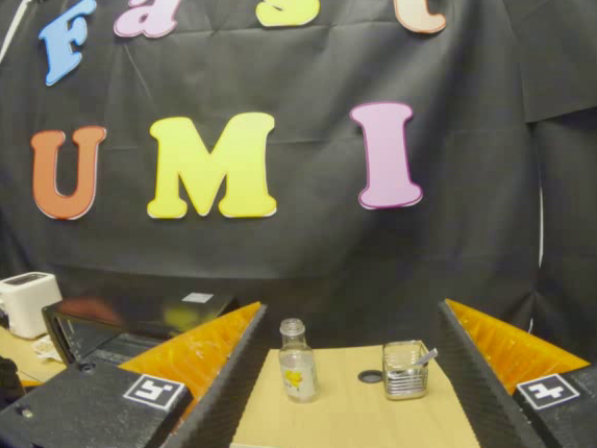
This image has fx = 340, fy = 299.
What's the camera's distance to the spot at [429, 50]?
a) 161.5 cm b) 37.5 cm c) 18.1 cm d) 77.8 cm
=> d
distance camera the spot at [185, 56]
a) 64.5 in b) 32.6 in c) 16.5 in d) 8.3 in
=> b
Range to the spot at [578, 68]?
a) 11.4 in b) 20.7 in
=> b
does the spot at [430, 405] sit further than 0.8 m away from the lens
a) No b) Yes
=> a
